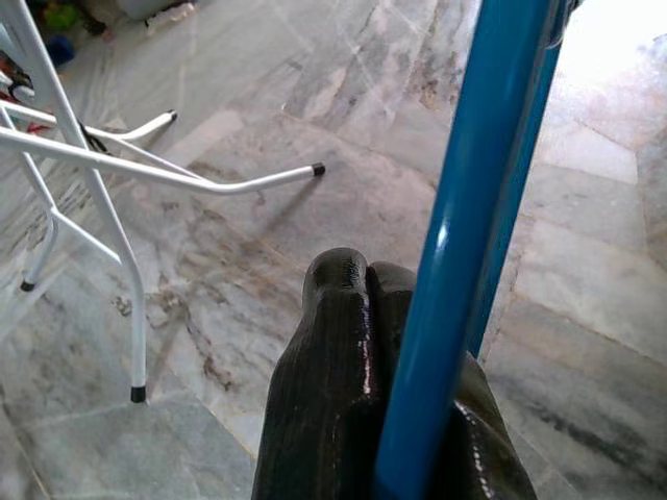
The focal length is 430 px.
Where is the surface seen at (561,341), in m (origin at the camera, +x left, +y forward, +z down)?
(-0.349, 0.655, 0.143)

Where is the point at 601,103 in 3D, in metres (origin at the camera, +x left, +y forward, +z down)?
(-0.530, 0.840, -0.293)

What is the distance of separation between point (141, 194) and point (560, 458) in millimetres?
1062

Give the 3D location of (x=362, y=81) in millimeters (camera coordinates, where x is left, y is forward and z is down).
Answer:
(-62, 1053, -421)

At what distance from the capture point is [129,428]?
2.578ft

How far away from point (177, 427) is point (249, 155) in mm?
627

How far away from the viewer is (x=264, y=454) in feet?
0.197

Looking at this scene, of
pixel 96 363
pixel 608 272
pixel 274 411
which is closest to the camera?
pixel 274 411

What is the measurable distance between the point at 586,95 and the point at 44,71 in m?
0.951

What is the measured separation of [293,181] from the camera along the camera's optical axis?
3.152 ft

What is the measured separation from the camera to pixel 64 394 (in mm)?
865

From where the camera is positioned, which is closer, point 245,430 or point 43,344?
point 245,430

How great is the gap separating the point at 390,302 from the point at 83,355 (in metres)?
1.014

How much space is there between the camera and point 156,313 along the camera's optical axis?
89.5cm

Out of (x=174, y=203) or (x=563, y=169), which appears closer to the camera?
(x=563, y=169)

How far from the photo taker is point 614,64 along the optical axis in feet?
2.872

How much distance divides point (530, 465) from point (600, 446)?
0.097 meters

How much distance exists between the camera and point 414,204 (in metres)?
0.841

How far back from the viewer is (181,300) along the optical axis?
893 millimetres

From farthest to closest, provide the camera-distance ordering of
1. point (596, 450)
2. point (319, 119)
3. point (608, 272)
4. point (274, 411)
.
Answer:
point (319, 119) > point (608, 272) > point (596, 450) > point (274, 411)

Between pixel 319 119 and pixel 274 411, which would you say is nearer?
pixel 274 411

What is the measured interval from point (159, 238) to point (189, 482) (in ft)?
1.773

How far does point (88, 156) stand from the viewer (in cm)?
59.9
